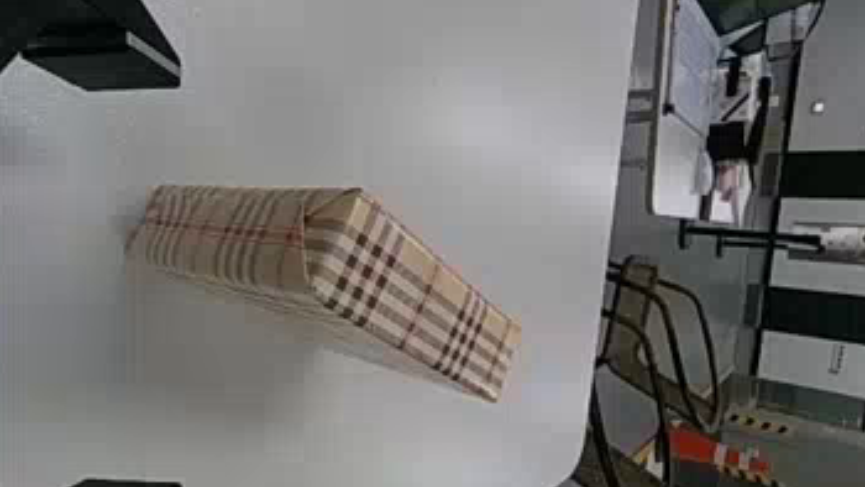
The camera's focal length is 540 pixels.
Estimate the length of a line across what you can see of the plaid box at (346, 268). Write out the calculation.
Physical size ~ 14.3 cm
Endpoints: (160, 185), (517, 344)
Apparent size = sqrt((517 - 160)**2 + (344 - 185)**2) = 391 px
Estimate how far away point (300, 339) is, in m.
0.263
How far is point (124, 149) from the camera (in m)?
0.190
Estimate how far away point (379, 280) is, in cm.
14.2
